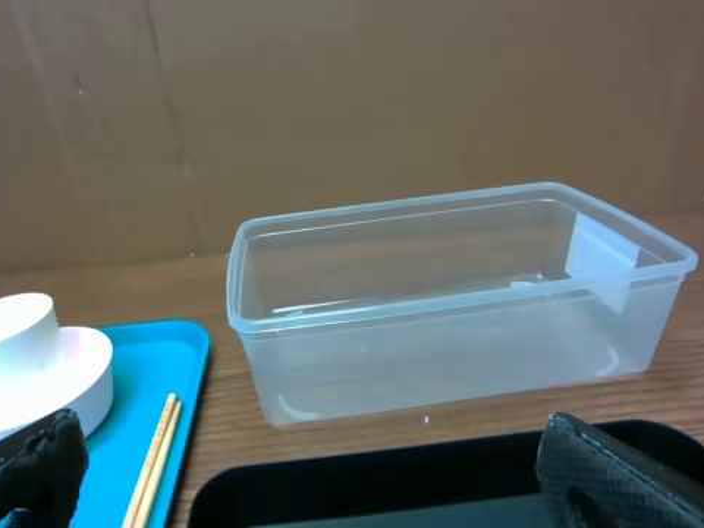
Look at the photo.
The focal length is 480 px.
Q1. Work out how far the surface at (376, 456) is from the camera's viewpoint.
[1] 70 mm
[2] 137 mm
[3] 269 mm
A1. 3

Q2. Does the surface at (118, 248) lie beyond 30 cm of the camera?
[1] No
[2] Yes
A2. 2

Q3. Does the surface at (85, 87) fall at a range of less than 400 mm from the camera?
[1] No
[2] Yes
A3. 1

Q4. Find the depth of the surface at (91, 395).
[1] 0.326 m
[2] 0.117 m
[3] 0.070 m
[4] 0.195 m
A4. 1

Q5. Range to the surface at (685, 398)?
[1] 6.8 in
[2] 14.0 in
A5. 2

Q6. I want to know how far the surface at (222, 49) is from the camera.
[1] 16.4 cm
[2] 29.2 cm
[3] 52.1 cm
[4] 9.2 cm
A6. 3

